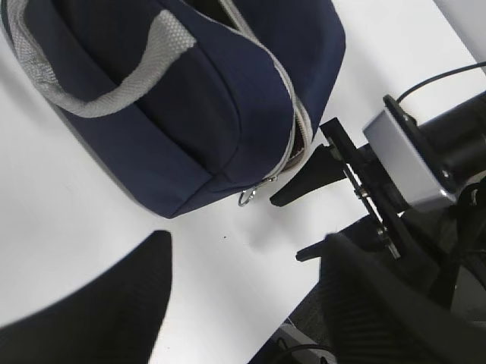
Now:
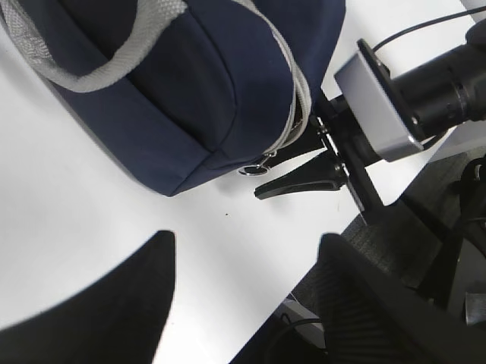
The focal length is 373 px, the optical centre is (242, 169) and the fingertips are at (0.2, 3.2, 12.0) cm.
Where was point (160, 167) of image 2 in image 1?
[161, 189]
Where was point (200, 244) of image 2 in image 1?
[198, 267]
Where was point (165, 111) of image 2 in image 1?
[169, 137]
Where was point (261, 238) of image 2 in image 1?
[259, 262]
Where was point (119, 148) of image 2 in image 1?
[121, 169]
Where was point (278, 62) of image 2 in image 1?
[279, 91]
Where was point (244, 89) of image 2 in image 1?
[249, 117]
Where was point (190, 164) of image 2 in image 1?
[192, 186]
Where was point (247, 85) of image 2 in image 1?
[251, 113]
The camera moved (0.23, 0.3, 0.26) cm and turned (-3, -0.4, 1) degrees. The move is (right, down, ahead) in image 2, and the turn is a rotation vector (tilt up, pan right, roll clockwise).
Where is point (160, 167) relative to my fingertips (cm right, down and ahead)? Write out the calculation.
Match in image 1: (161, 189)
Lens distortion: small
Without the rotation = (161, 189) rotated by (3, 0.4, -1) degrees = (164, 171)
Shift in x = 164 - 160 = 4 px, too small to triangulate
Depth: about 27.4 cm
Right of the camera = (x - centre x) * depth / focal length = (160 - 242) * 27.4 / 373 = -6.0 cm
Down from the camera = (y - centre y) * depth / focal length = (167 - 169) * 27.4 / 373 = -0.1 cm
Offset = (right, down, depth) - fingertips = (-6.0, -0.1, 27.4) - (0.2, 3.2, 12.0) = (-6.2, -3.3, 15.4) cm
Is that point where the fingertips would close? no
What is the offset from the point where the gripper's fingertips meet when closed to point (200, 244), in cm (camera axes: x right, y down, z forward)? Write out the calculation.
Match in image 1: (198, 267)
Lens distortion: small
Without the rotation = (198, 267) rotated by (3, 0.4, -1) degrees = (203, 247)
Shift in x = 203 - 200 = 3 px, too small to triangulate
Depth: about 33.8 cm
Right of the camera = (x - centre x) * depth / focal length = (200 - 242) * 33.8 / 373 = -3.8 cm
Down from the camera = (y - centre y) * depth / focal length = (244 - 169) * 33.8 / 373 = 6.8 cm
Offset = (right, down, depth) - fingertips = (-3.8, 6.8, 33.8) - (0.2, 3.2, 12.0) = (-4.0, 3.6, 21.8) cm
Is that point where the fingertips would close? no
